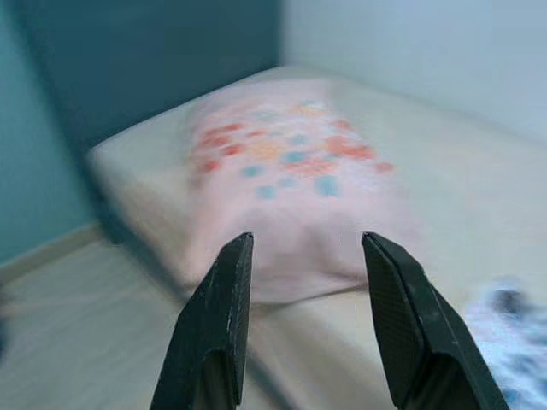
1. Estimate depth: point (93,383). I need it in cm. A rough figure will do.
86 cm
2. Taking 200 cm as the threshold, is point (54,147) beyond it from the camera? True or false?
false
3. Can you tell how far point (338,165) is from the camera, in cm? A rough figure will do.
55 cm
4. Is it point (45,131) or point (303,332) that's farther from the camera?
point (45,131)
